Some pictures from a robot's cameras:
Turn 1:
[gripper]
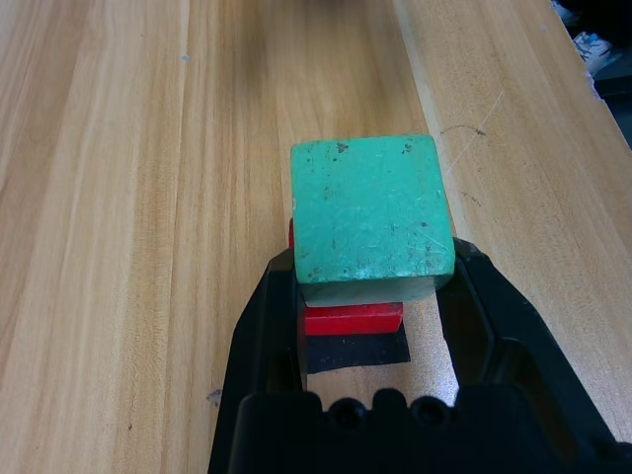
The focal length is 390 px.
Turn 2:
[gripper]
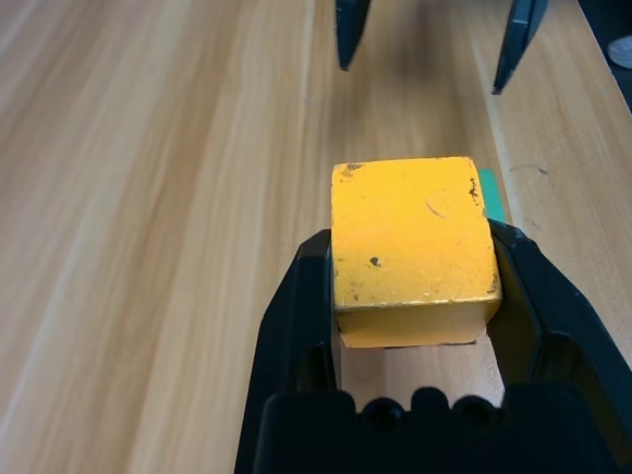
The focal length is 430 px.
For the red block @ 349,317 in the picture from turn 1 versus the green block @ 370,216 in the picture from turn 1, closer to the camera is the green block.
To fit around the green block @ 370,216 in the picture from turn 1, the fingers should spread thirty-nine millimetres.
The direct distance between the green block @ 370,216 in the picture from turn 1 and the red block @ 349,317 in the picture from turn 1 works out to fifty millimetres.
